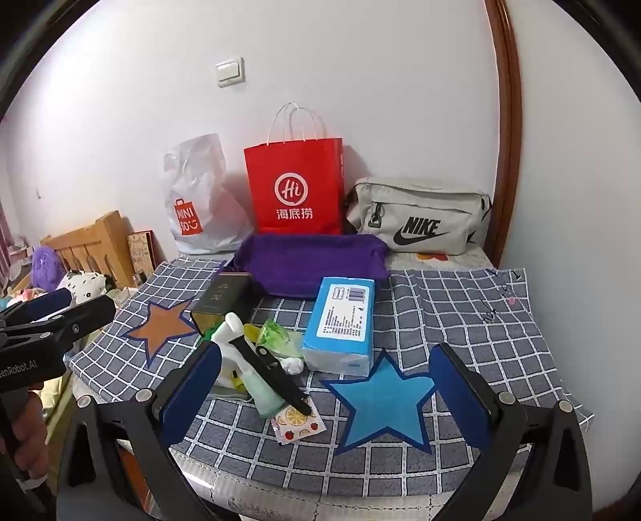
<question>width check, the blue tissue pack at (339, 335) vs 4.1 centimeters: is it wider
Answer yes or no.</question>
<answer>yes</answer>
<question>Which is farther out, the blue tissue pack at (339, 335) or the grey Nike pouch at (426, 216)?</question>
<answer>grey Nike pouch</answer>
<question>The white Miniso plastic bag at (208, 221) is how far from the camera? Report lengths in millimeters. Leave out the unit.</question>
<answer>566</answer>
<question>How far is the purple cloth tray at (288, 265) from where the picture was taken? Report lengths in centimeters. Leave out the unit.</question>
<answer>57.4</answer>
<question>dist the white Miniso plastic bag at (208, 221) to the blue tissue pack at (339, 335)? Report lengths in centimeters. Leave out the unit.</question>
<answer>45.3</answer>
